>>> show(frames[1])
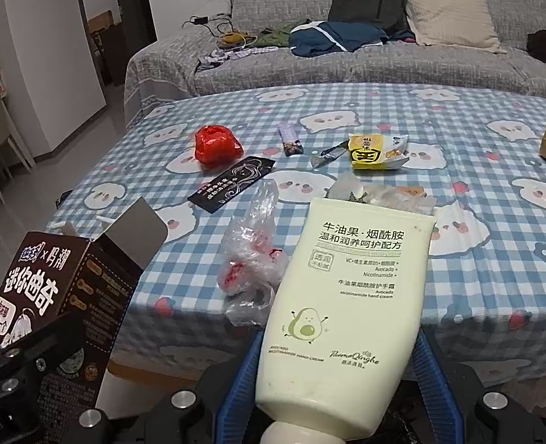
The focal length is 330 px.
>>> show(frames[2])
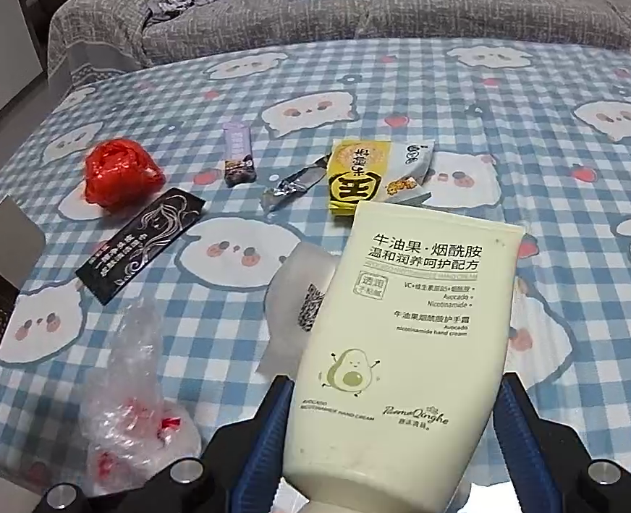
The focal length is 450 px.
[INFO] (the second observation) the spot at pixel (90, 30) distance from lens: 40.0 in
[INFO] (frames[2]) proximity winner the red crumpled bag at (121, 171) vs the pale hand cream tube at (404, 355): The pale hand cream tube
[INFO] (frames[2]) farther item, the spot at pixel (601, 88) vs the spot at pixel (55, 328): The spot at pixel (601, 88)
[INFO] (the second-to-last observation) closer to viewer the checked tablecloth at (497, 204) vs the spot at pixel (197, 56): The checked tablecloth at (497, 204)
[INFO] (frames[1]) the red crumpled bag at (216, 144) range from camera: 18.2 in
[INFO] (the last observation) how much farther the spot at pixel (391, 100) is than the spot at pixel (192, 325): 6.3 in
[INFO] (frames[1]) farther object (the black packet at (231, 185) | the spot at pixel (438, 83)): The spot at pixel (438, 83)
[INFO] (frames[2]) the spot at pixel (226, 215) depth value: 14.2 in
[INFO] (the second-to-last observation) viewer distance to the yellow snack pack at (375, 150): 17.1 in
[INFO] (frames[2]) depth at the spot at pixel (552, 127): 15.0 in
